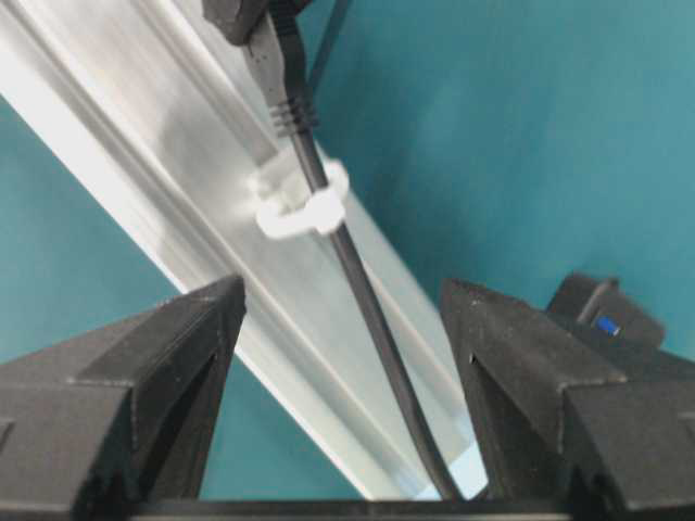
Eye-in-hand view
### Is it the case that the point at x=119, y=166 is closer to the camera than the point at x=539, y=345? Write 1 for yes and 0 for no.
0

### Along the camera's viewing axis, how much farther is the point at x=686, y=152 than the point at x=420, y=50?
about 0.048 m

### Does the point at x=584, y=16 fall at a range of less than 0.1 m from the camera? Write 1 for yes and 0 for no.
0

### Work out how far the point at x=648, y=293 is from the camera's viewpoint.
about 0.309 m

### From where this photo was taken, how far away is the point at x=592, y=240?
about 0.292 m

